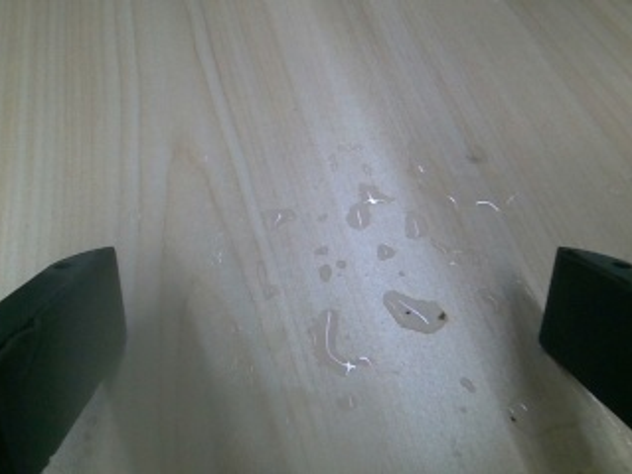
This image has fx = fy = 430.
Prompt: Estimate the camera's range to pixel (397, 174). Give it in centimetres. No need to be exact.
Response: 12 cm.

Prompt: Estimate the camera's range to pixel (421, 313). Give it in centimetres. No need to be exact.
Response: 10 cm.

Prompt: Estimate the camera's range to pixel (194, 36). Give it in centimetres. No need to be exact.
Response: 14 cm.

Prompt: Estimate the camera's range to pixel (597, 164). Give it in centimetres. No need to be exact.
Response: 12 cm.

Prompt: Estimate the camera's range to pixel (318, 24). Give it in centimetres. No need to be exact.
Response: 14 cm.

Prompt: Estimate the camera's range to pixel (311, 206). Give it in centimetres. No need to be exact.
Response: 11 cm.

